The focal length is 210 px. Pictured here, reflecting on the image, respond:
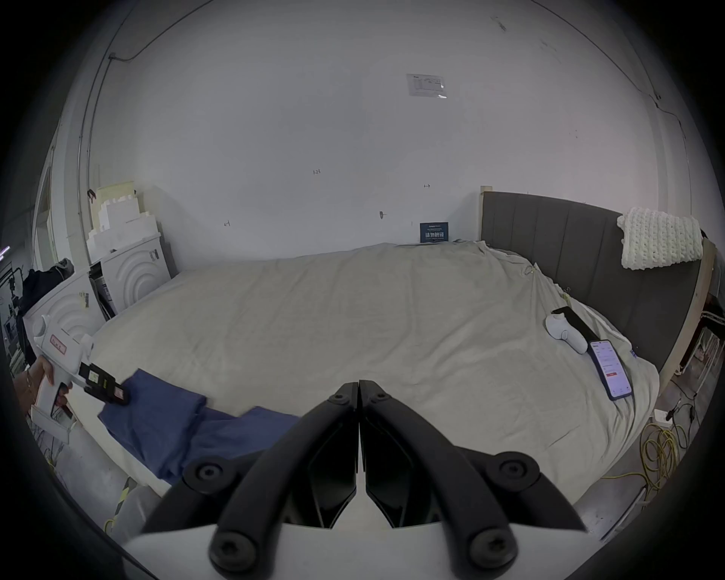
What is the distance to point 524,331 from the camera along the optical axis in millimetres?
401

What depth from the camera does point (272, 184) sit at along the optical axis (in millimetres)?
1076

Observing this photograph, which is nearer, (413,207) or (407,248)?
(407,248)

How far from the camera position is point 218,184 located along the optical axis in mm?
1053

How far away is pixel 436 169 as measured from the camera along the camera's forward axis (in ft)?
3.419

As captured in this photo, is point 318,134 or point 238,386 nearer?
point 238,386

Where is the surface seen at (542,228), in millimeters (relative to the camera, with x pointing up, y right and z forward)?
(224, 647, 573)

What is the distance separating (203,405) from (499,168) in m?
1.654

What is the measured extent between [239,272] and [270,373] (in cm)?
78.9

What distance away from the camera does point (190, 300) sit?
72.5cm

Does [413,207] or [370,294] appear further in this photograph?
[413,207]

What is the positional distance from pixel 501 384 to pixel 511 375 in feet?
0.107

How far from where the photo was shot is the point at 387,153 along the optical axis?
39.88 inches

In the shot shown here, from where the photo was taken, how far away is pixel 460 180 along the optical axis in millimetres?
1058

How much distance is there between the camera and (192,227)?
3.804 ft

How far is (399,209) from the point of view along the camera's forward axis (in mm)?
1145

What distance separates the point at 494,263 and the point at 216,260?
1627 millimetres

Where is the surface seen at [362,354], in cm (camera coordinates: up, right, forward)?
(-12.8, 0.0, 42.3)

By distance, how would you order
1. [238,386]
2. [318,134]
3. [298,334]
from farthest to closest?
[318,134] > [298,334] > [238,386]

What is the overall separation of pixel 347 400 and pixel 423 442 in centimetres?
3.9

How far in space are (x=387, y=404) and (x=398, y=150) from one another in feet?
4.085

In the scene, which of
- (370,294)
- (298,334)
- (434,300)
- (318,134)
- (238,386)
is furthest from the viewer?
(318,134)

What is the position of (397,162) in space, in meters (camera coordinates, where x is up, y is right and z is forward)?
(0.704, 0.191, 1.033)
